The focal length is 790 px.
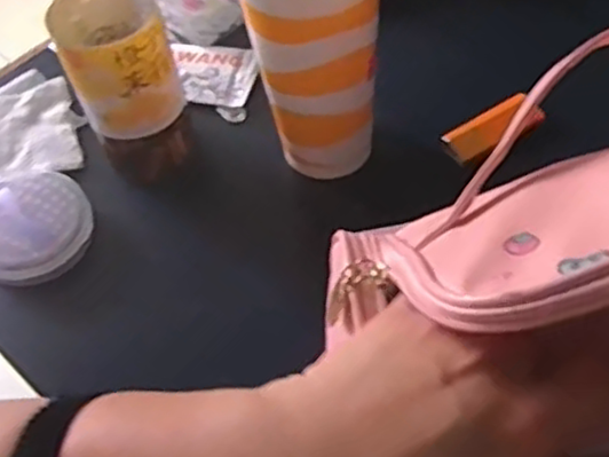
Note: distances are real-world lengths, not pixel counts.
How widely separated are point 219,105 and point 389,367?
0.357 m

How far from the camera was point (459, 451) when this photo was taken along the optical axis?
0.247 m

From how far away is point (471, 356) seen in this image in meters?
0.261

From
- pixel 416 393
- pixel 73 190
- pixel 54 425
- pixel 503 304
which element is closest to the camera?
pixel 503 304

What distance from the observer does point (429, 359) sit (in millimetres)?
264

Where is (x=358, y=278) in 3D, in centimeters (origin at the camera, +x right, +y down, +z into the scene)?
(2.2, 2.1, 32.3)

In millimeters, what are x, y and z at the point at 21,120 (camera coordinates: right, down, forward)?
(-207, -79, 595)

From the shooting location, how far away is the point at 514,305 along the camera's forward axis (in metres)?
0.230

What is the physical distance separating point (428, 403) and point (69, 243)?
1.063ft

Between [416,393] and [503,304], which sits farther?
[416,393]

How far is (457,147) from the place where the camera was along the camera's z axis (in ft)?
1.767

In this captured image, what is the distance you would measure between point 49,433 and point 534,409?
6.64 inches

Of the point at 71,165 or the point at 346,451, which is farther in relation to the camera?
the point at 71,165

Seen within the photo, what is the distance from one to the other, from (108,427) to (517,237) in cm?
16.0

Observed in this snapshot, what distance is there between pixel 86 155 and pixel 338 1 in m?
0.246

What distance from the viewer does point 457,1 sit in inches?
26.90

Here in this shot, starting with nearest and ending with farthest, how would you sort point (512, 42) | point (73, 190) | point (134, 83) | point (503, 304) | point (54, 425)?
1. point (503, 304)
2. point (54, 425)
3. point (134, 83)
4. point (73, 190)
5. point (512, 42)

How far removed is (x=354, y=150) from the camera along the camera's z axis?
20.93 inches

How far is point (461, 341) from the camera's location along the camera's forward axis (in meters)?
0.266

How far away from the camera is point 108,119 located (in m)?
0.503

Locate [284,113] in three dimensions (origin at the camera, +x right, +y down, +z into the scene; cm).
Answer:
(-1.2, -7.3, 50.5)

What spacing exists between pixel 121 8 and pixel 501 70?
0.375 m

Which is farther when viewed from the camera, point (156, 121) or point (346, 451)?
point (156, 121)
